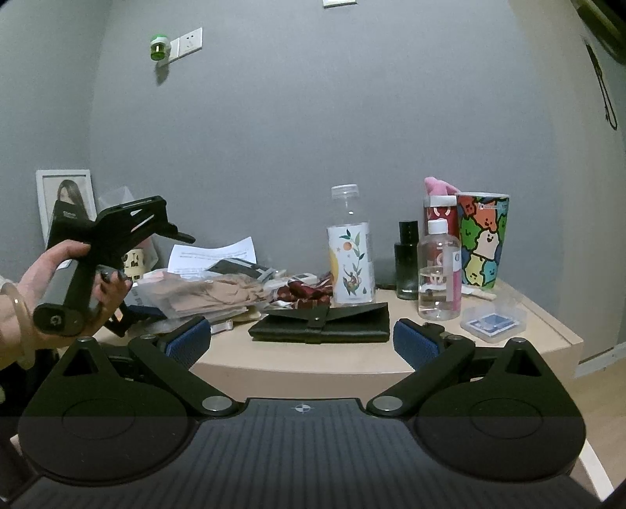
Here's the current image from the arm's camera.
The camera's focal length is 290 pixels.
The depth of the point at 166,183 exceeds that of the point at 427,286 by 409 millimeters.
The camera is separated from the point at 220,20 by 628 millimeters.
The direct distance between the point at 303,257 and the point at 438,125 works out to 422 millimeters.
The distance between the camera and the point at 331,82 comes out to 584 millimeters.
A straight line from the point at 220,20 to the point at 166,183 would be 514 millimeters long.
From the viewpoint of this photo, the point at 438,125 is 537 millimeters away.
